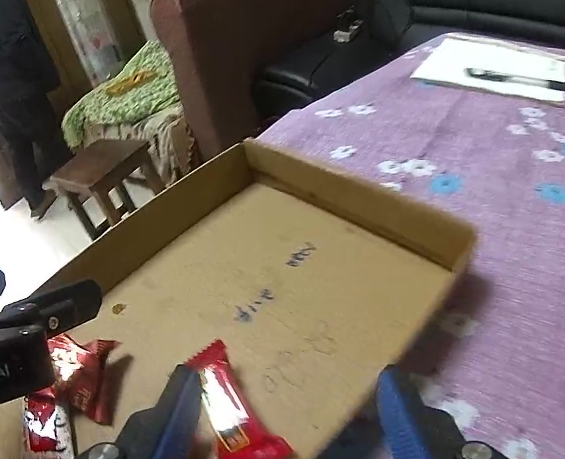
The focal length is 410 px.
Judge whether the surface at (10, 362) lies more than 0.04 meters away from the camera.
yes
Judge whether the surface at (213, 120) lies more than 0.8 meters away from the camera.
yes
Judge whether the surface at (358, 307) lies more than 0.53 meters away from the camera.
no
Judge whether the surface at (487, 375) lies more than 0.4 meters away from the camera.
no
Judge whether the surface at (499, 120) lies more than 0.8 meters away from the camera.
no
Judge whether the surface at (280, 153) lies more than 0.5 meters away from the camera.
no
